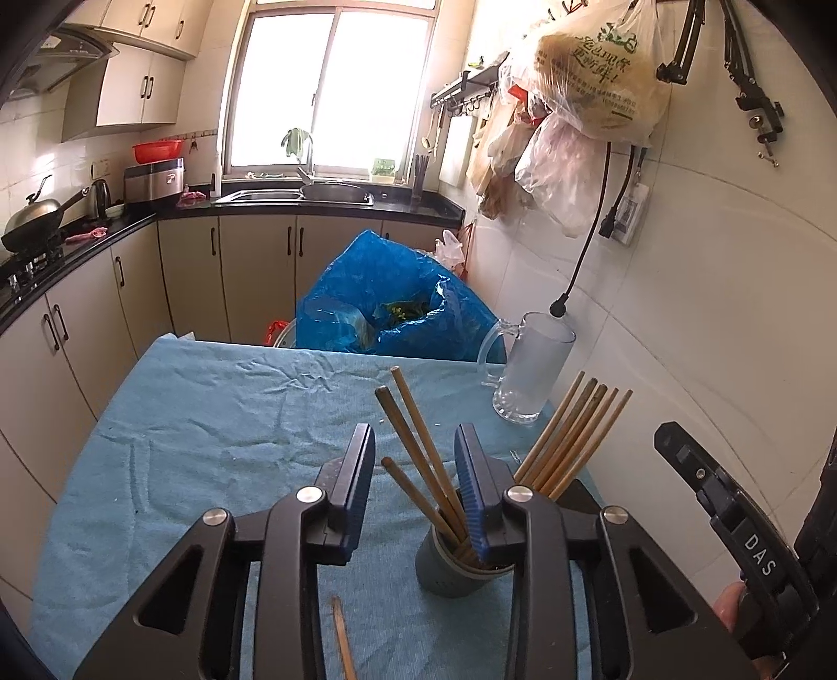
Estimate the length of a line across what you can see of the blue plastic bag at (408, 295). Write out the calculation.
Physical size ≈ 39.7 cm
Edge pixels: (311, 287), (482, 301)
Apparent size = √((482 − 311)² + (301 − 287)²) = 172 px
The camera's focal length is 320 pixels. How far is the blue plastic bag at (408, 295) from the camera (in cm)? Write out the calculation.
Distance = focal length × physical size / apparent size = 320 × 39.7 / 172 = 73.9 cm
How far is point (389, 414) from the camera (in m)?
0.167
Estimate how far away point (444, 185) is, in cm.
156.4
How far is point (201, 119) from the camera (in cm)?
119.1
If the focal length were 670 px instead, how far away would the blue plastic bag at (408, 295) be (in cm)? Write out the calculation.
Distance = focal length × physical size / apparent size = 670 × 39.7 / 172 = 154.6 cm
